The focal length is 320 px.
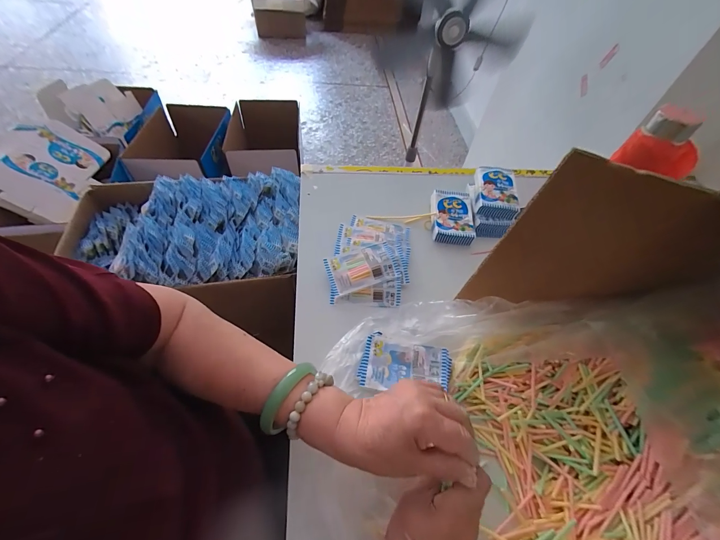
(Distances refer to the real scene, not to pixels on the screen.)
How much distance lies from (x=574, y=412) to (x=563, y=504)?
0.093 metres

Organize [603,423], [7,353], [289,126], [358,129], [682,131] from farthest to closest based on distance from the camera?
[358,129], [289,126], [682,131], [603,423], [7,353]

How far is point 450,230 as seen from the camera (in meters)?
0.545

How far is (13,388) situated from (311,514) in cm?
26.7

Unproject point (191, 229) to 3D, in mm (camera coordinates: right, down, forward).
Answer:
(-330, -79, 626)

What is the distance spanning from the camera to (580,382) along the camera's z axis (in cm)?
36.8

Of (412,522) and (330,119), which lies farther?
(330,119)

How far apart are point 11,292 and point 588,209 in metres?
0.431

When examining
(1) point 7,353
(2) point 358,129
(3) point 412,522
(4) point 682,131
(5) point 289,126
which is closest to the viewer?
(1) point 7,353

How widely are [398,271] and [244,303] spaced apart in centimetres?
29.7

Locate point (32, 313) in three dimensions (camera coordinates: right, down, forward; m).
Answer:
(-0.214, 0.028, 0.209)

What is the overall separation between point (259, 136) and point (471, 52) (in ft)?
2.900

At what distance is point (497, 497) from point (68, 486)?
0.371 metres

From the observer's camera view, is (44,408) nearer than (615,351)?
Yes

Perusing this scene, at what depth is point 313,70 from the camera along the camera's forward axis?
8.016 feet

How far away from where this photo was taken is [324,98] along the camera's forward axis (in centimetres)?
217.2

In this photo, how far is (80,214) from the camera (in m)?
0.693

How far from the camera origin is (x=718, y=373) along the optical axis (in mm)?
316

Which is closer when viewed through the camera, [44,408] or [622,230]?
[44,408]

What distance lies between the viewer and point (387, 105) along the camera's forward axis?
2180mm

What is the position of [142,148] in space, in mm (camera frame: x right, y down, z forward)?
(-798, -446, 1170)

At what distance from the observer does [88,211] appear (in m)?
0.694

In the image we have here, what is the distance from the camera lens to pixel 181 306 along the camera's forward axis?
327mm
